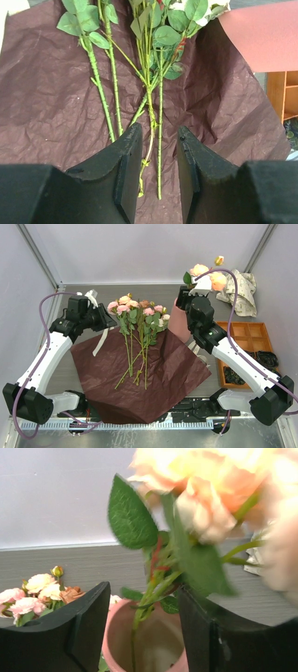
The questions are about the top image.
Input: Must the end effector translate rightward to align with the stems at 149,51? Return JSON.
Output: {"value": false}
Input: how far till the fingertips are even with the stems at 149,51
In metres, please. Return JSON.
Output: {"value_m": 0.205}
